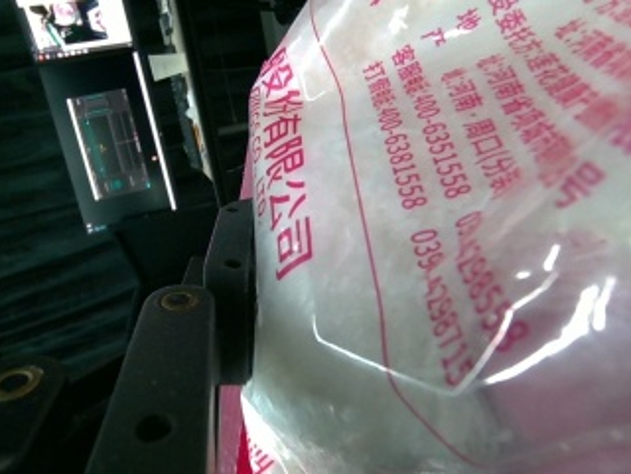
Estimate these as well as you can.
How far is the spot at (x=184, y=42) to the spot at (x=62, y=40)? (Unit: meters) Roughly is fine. 0.6 m
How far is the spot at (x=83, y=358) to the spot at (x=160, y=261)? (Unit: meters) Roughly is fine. 0.6 m
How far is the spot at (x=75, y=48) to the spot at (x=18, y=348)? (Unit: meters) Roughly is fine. 1.3 m
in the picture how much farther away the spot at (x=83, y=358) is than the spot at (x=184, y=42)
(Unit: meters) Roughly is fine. 0.6 m
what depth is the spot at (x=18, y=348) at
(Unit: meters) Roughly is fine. 1.7 m
